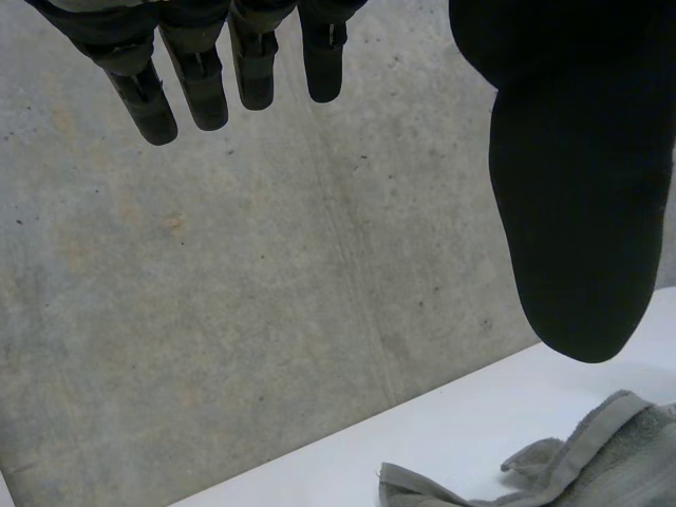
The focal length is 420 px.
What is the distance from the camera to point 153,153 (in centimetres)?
61.6

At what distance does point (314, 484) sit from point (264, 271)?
0.316 meters

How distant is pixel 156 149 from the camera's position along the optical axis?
0.617 meters

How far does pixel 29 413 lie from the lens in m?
0.580

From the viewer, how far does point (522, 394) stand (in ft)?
2.078

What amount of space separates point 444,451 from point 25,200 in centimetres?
67.4

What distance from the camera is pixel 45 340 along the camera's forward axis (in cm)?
58.4

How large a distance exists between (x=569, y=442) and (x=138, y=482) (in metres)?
0.589

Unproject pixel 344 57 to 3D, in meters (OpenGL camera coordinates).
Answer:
(0.010, 0.334, -0.690)

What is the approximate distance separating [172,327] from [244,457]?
0.236 metres

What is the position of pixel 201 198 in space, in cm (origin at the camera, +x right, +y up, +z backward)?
(-21.1, 9.0, -63.4)

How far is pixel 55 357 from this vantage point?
587mm

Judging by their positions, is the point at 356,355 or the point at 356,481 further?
the point at 356,355

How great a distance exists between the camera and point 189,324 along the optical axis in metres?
0.631

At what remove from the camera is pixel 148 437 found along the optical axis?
618 mm

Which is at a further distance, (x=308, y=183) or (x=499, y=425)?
(x=308, y=183)

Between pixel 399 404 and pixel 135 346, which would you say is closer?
pixel 135 346

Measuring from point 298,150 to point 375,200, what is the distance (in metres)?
0.152

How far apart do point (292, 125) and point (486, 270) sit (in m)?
0.428

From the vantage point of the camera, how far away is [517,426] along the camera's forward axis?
0.565 metres

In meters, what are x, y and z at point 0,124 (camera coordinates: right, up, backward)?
(-0.465, 0.183, -0.565)
